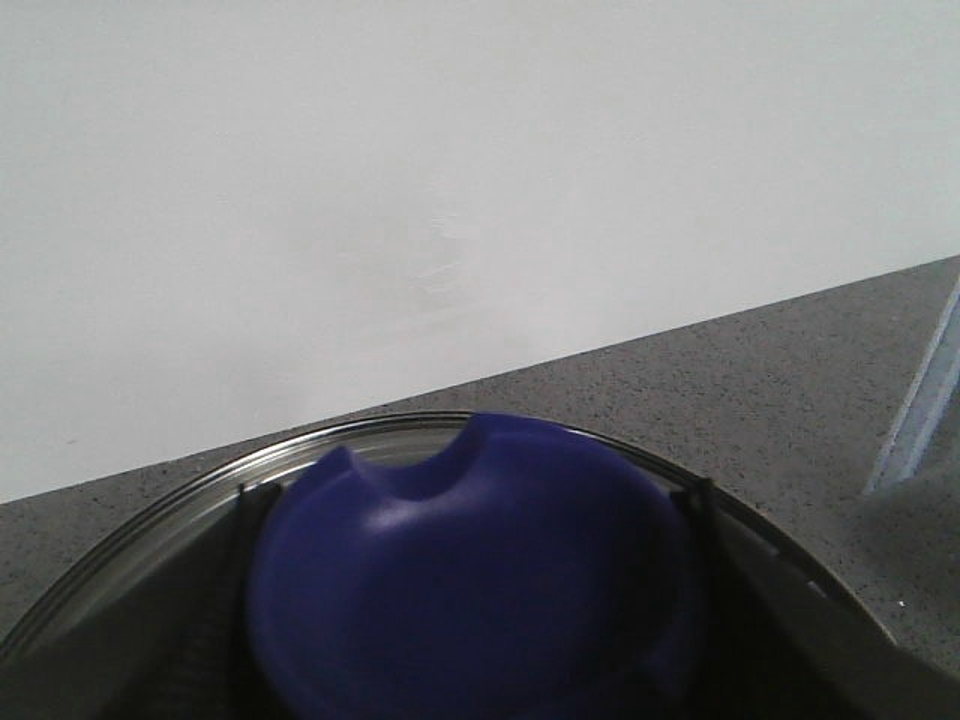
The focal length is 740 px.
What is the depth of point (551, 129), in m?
0.39
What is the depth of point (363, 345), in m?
0.41
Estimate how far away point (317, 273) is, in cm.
37.3
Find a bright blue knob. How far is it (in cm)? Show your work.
Location: (507, 576)
Edges: (252, 567), (696, 567)
Size in the image = 696 - 252 = 444 px
True size ≈ 5.6 cm
Depth = focal length × true size / size in the image = 740 × 5.6 / 444 = 9.3 cm
